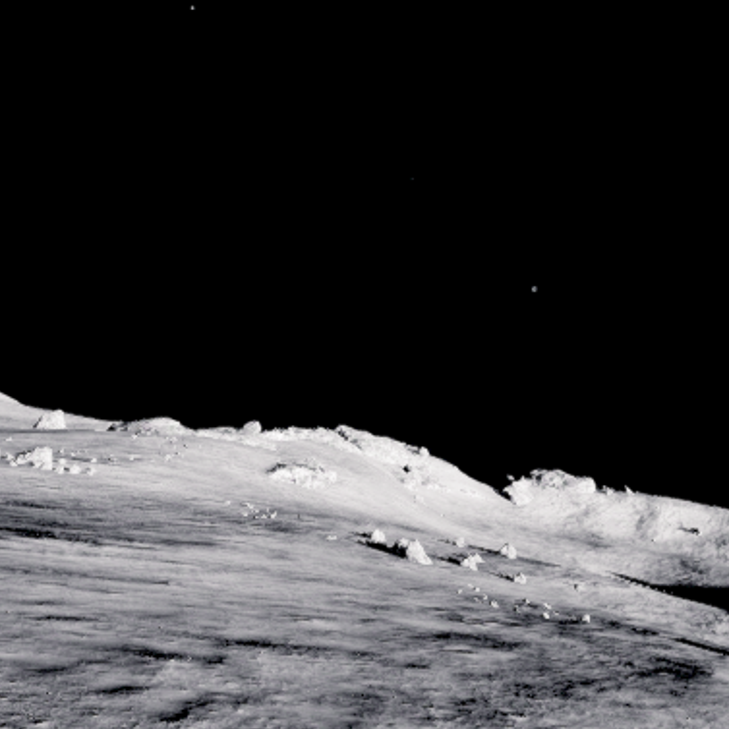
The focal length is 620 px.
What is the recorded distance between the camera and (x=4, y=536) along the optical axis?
19.4 m

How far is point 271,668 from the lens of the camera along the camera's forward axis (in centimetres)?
1007

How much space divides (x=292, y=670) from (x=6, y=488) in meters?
30.4

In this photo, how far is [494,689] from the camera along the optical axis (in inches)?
431

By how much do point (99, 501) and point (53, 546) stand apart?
59.2ft

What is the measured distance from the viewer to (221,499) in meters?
49.0

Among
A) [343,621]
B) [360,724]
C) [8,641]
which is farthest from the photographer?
[343,621]

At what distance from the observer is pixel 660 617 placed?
1382 inches

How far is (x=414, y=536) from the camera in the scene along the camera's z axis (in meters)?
52.5

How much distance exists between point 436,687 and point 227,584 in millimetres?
8593

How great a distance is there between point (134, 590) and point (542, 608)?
1831 cm

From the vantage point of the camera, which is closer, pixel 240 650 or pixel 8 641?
pixel 8 641

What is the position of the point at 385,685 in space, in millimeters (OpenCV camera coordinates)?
(387, 5576, 10105)

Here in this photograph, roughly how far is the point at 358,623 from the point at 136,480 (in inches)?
1525

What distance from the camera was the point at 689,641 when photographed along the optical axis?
2404 cm

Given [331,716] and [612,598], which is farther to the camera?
[612,598]

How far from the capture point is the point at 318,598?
1756 cm

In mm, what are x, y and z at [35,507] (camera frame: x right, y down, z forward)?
(-14931, 6868, 29133)

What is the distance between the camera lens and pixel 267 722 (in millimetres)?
7663

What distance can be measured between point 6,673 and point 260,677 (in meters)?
3.43

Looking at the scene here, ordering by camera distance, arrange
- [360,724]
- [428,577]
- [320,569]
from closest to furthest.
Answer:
1. [360,724]
2. [320,569]
3. [428,577]

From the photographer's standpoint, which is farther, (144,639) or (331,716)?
(144,639)

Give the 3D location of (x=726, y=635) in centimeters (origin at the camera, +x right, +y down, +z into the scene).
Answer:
(2152, 1629, 3373)
